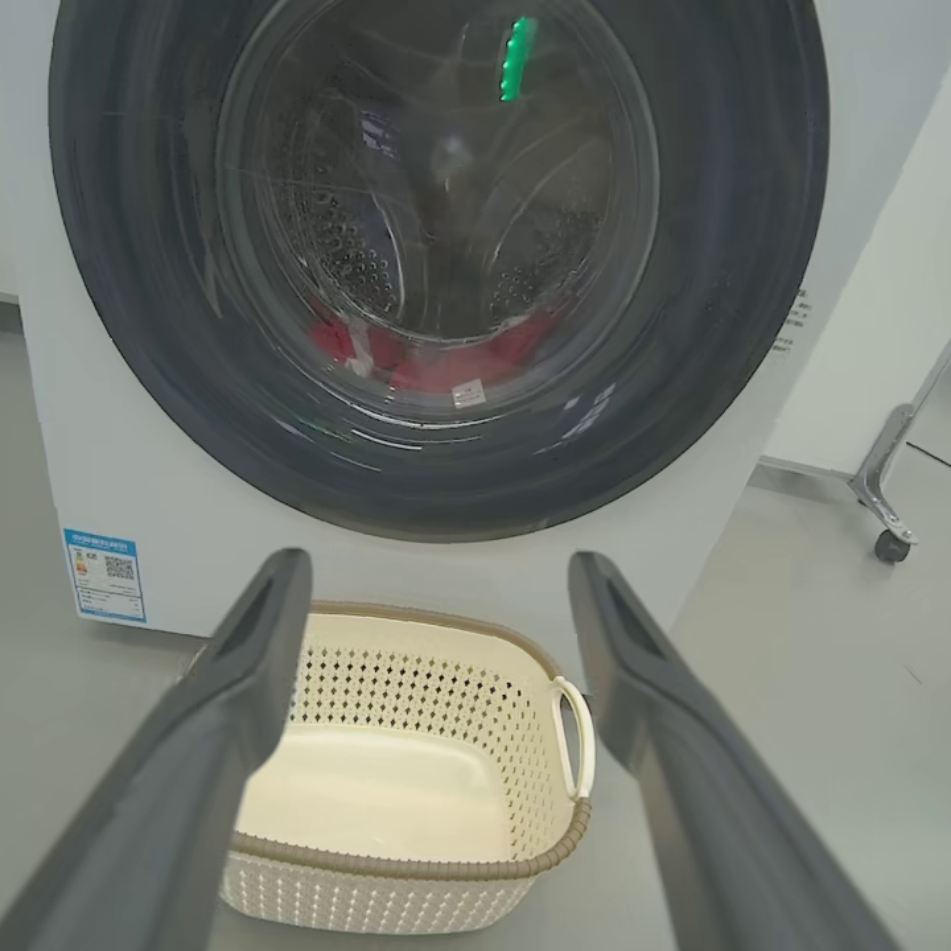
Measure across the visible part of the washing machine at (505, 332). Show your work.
Physical size ~ 59.3 cm
Endpoints: (25, 332), (818, 332)
Apparent size = 818 - 25 = 793 px
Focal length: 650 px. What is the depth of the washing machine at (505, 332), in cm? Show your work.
Distance = focal length * physical size / apparent size = 650 * 59.3 / 793 = 48.6 cm
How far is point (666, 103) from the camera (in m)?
0.372
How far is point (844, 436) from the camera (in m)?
1.174
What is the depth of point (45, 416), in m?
0.524
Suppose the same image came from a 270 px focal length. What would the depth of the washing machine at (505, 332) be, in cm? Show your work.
Distance = focal length * physical size / apparent size = 270 * 59.3 / 793 = 20.2 cm
